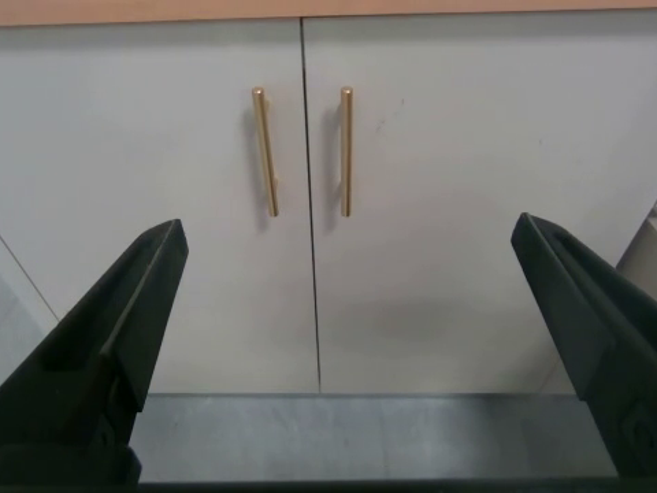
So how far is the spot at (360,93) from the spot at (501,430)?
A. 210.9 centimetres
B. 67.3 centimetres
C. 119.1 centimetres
B. 67.3 centimetres

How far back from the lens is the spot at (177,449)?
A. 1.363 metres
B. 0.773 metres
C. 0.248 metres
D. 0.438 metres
B. 0.773 metres

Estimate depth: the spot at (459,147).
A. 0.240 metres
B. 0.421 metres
B. 0.421 metres

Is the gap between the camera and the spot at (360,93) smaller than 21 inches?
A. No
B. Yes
B. Yes

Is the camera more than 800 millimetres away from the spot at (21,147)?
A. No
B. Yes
A. No

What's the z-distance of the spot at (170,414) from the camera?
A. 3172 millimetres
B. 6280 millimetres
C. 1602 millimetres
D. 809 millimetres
D. 809 millimetres

